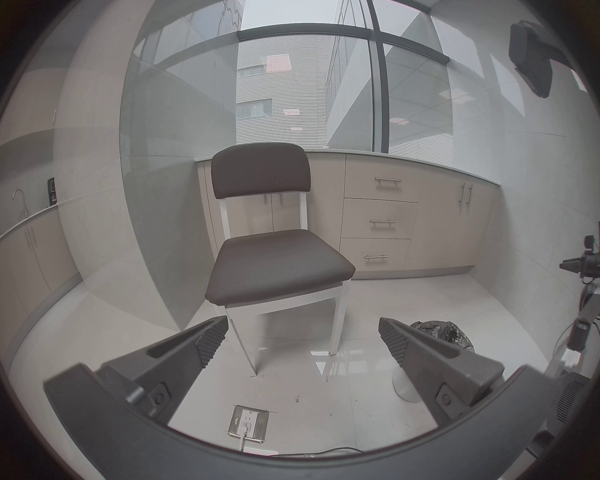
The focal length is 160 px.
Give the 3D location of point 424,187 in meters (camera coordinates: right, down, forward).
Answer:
(0.689, -0.296, 0.739)

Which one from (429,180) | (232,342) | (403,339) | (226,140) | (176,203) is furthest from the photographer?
(226,140)

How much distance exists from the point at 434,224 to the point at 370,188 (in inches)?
19.64

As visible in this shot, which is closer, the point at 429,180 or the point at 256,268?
the point at 256,268

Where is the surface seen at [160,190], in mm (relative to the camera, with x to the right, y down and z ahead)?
(-579, -203, 520)

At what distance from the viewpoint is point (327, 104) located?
1.118 m

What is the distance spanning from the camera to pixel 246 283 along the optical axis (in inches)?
13.71

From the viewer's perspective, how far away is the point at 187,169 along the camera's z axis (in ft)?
2.195

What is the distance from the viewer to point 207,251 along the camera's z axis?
0.909 metres

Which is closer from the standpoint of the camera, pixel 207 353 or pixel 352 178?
pixel 207 353

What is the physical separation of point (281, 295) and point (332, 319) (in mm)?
542

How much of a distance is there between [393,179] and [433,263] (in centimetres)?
68.2

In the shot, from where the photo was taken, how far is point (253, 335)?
0.675m

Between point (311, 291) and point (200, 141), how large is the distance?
96.1 cm

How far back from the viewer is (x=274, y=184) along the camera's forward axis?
2.002ft

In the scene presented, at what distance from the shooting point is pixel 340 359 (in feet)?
1.859

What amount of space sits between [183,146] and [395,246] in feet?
4.192

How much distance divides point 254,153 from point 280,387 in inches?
34.31

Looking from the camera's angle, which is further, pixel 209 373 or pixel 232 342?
pixel 209 373

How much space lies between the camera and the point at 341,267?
1.320ft

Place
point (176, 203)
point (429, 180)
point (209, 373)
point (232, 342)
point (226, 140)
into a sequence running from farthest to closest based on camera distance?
point (226, 140) → point (429, 180) → point (176, 203) → point (209, 373) → point (232, 342)

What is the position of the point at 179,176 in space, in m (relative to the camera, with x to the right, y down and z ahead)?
(-0.571, -0.299, 0.623)

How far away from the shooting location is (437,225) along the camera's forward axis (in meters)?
0.819
